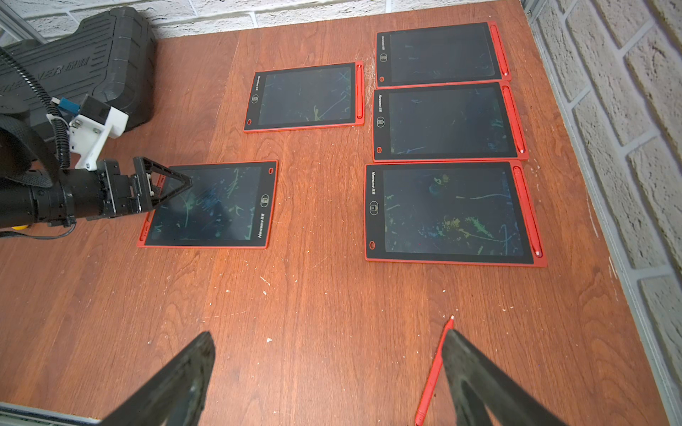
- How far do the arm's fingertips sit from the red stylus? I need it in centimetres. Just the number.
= 24.5
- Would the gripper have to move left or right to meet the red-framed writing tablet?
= left
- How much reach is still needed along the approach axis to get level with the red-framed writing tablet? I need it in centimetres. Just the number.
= 28.2
